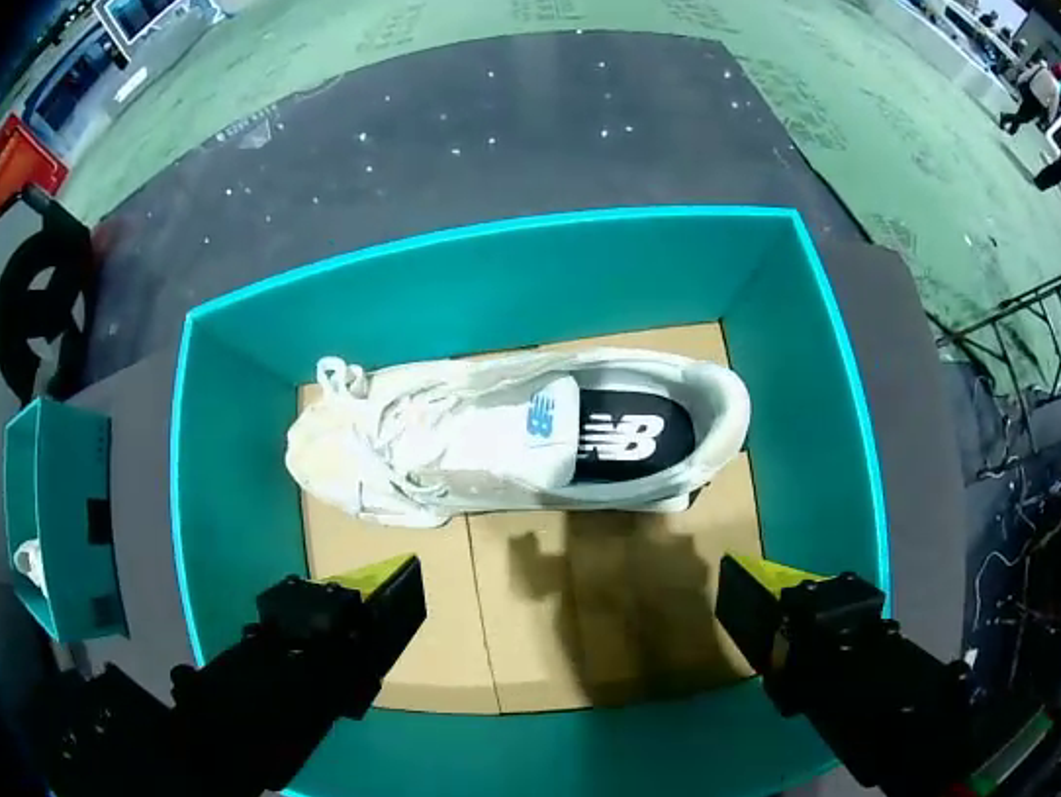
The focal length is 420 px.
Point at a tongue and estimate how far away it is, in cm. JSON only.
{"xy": [525, 441], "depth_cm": 19.4}
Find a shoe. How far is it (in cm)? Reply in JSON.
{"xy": [415, 445], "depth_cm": 19.9}
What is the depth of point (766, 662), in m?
0.08
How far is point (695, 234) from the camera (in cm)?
19.5
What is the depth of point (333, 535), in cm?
27.4
